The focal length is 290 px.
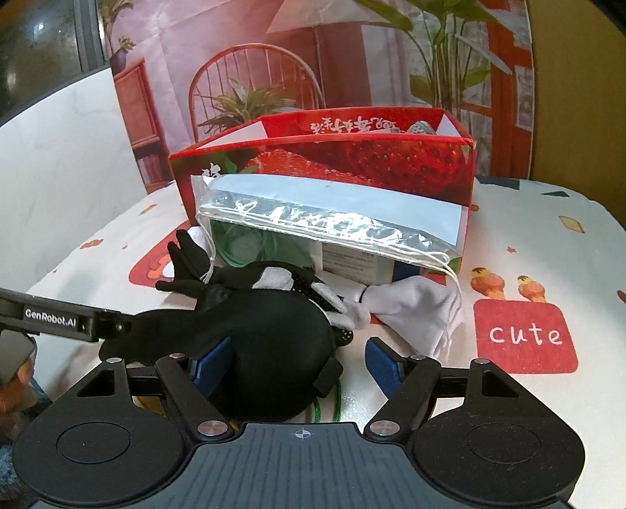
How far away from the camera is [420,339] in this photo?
7.51 inches

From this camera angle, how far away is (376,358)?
11.1cm

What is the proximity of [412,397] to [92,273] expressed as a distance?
20.07 inches

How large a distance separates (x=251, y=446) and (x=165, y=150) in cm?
107.3

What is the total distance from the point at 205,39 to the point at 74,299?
74.9 cm

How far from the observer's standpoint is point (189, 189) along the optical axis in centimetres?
32.0

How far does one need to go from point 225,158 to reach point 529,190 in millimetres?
524

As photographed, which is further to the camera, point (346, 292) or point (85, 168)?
point (85, 168)

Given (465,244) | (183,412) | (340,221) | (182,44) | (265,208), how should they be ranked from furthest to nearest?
(182,44) > (465,244) > (265,208) > (340,221) > (183,412)

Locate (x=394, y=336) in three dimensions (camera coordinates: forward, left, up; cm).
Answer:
(22.1, -7.5, -5.0)

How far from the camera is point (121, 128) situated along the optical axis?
0.998 metres

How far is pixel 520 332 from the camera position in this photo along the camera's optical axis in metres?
0.193

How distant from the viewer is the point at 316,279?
0.712ft

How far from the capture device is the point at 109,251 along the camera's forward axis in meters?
0.455

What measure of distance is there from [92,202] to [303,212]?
51.62 inches

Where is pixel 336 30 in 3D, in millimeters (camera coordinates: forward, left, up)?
(506, -85, 570)

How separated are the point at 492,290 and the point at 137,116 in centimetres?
114.5

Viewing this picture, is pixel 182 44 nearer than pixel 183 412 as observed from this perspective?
No

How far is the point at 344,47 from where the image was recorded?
1.740ft

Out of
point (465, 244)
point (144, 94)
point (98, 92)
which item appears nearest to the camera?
point (465, 244)

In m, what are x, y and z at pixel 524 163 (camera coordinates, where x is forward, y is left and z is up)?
(0.518, -0.546, 0.270)

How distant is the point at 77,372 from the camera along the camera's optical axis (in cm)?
23.5

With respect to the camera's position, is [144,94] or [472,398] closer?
[472,398]
